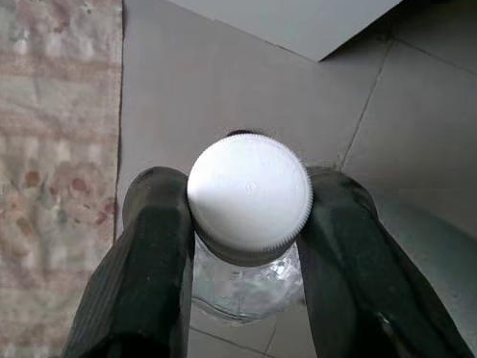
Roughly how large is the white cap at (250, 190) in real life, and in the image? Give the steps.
Actual span ≈ 2.8 cm
Edge pixels: (211, 250), (282, 144)
Span in the image = √((282 - 211)² + (250 - 144)²) = 128 px
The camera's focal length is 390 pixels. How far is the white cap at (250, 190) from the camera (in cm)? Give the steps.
Distance = focal length · actual span / span in the image = 390 · 2.8 / 128 = 8.5 cm
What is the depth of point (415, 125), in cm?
64.8
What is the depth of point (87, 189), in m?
0.630
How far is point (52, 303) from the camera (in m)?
0.638
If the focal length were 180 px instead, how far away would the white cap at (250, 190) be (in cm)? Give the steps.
Distance = focal length · actual span / span in the image = 180 · 2.8 / 128 = 3.9 cm
